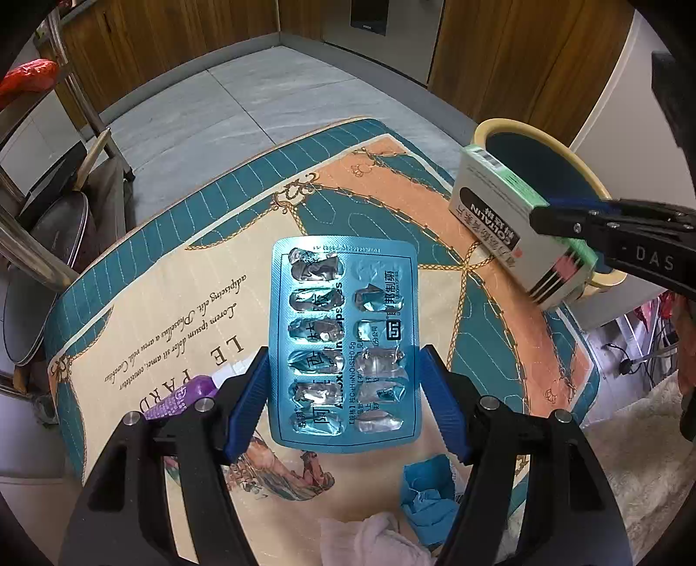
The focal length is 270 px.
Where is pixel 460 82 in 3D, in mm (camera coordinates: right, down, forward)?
(290, -505, 478)

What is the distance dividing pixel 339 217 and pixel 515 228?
143 millimetres

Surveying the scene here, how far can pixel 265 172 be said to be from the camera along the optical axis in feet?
0.789

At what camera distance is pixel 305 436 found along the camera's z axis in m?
0.099

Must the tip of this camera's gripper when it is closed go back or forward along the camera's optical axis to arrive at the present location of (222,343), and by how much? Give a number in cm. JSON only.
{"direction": "forward", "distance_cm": 4.9}

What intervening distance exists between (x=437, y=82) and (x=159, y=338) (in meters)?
0.797

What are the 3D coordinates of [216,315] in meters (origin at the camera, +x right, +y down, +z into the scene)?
(-0.097, 0.023, 0.188)

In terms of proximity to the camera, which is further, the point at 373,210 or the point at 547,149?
the point at 547,149

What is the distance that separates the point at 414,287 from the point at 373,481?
13.1 centimetres

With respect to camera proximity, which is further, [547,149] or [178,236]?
[547,149]

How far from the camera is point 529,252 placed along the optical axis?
0.158m

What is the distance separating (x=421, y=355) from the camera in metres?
0.109

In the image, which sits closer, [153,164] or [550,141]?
[550,141]

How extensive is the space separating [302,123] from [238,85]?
0.479m

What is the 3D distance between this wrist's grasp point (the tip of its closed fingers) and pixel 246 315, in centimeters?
9.4

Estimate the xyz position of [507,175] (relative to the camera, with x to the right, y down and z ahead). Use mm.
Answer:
(118, -80, 157)

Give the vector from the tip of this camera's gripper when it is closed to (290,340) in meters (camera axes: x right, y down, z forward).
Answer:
(-0.022, -0.012, -0.022)

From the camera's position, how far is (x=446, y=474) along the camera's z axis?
0.135 m

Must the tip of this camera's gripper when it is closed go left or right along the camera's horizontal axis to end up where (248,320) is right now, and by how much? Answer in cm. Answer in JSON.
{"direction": "left", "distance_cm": 7.0}

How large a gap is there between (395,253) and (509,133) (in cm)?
31.7

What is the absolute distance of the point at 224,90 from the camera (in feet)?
2.520

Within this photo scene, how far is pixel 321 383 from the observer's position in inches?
4.10

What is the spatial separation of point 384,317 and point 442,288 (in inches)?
4.07

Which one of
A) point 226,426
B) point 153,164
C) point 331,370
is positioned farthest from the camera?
point 153,164

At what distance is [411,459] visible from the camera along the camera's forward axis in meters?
0.148

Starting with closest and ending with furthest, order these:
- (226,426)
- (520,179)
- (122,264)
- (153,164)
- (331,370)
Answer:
1. (226,426)
2. (331,370)
3. (520,179)
4. (122,264)
5. (153,164)

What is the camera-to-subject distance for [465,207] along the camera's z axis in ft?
0.670
